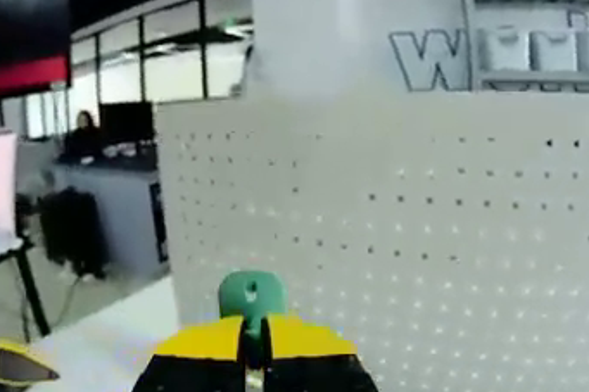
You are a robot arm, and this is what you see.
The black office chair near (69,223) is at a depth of 240 cm.
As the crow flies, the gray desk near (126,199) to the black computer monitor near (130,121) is 93 cm.
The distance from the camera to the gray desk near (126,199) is 234 cm.
